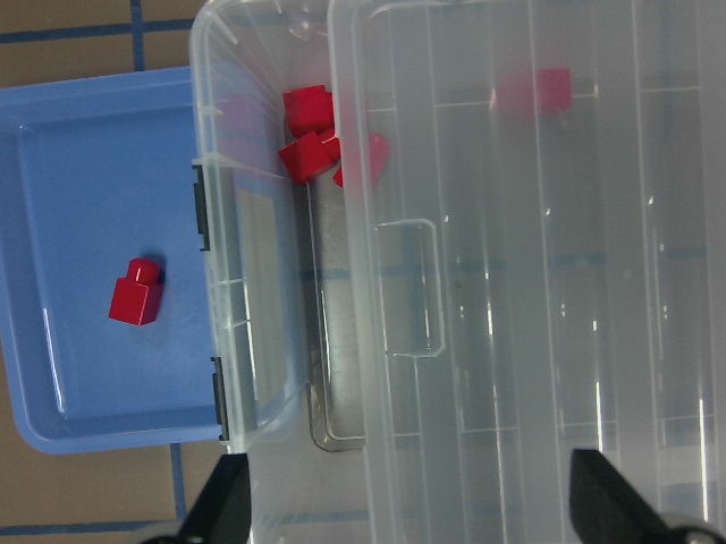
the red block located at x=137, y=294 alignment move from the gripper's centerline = 0.219 metres to the left / 0.004 metres up
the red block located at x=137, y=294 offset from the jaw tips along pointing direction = 0.310 metres
